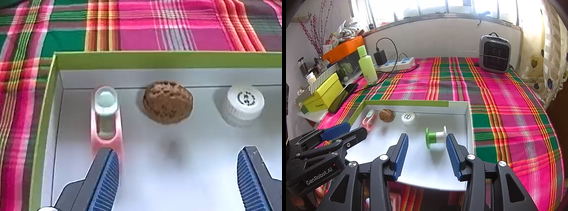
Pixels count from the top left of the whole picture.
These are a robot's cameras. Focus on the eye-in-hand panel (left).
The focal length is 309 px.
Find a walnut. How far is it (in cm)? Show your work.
Position in the image: (167, 102)
Edges: (142, 94), (192, 111)
Size in pixels = sqrt((192 - 142)^2 + (111 - 94)^2) = 53 px
True size: about 3.3 cm
Distance = focal length * true size / size in pixels = 309 * 3.3 / 53 = 19.2 cm
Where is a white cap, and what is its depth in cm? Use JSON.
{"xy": [243, 105], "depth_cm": 19.9}
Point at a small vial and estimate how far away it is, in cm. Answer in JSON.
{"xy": [106, 119], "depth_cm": 17.7}
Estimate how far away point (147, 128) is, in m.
0.201
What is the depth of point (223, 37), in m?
0.280
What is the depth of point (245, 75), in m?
0.228
